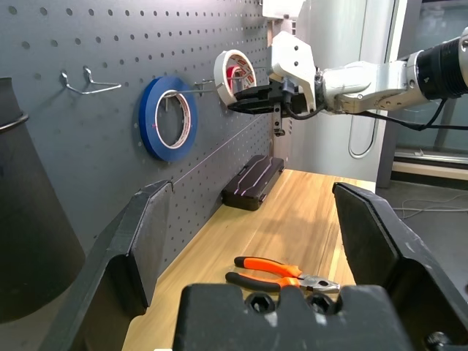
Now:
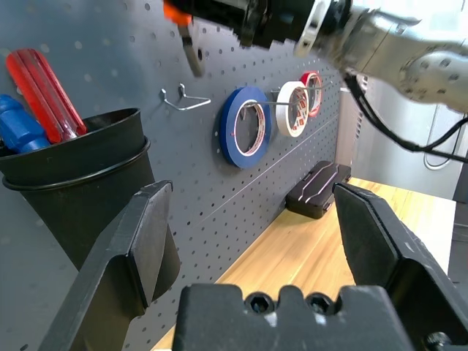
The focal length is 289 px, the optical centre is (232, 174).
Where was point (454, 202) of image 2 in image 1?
[375, 183]
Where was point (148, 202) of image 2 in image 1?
on the gripper
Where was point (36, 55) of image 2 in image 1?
out of view
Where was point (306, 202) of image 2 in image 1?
[241, 195]
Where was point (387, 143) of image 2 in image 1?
[317, 137]
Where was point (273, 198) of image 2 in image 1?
[208, 194]
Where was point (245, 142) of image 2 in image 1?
[170, 135]
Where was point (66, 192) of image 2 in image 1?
out of view
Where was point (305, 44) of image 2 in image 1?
moved
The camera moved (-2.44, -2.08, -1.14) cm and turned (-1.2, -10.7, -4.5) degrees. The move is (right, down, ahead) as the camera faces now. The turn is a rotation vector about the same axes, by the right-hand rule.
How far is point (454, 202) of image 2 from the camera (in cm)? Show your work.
Match in image 1: (375, 183)
Lens distortion: small
Corrected for the turn = (375, 183) rotated by (1.2, 10.7, 4.5) degrees = (449, 193)
Parallax in y = 193 - 202 = -9 px, too small to triangulate
Depth: about 58.4 cm
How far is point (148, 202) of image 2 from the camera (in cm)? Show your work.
Match in image 1: it moves with the camera, so can't triangulate
Depth: about 10.0 cm
